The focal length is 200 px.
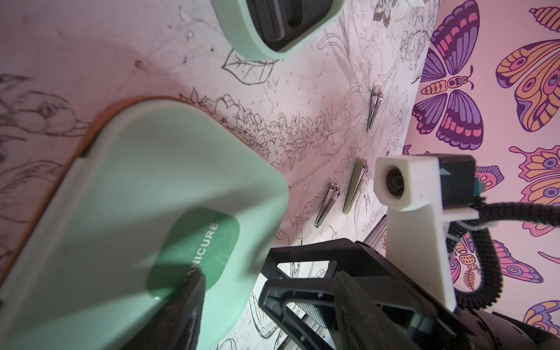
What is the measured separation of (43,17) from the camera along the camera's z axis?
5.8 centimetres

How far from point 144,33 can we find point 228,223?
0.269 ft

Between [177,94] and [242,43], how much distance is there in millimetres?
41

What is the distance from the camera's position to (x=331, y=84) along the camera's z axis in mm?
186

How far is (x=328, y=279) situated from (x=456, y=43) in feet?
2.140

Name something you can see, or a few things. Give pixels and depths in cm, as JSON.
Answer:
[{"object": "silver metal nail clipper", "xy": [329, 204], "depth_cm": 23.6}, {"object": "mint-faced clipper", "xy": [356, 187], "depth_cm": 29.1}]

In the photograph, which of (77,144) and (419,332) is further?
(419,332)

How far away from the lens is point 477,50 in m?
0.453

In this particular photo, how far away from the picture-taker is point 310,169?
0.195m

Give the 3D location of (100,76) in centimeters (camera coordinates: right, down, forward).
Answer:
(-6.1, -3.2, 7.1)

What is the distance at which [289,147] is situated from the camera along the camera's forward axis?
161mm

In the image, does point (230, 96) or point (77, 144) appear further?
point (230, 96)

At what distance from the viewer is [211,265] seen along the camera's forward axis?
9.5 centimetres

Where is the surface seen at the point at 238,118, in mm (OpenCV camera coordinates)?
(-19, -30, 118)

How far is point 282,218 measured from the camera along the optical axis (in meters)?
0.134

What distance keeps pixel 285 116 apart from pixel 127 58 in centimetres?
9.9

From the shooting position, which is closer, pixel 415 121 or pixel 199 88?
pixel 199 88

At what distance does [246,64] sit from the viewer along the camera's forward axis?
113mm
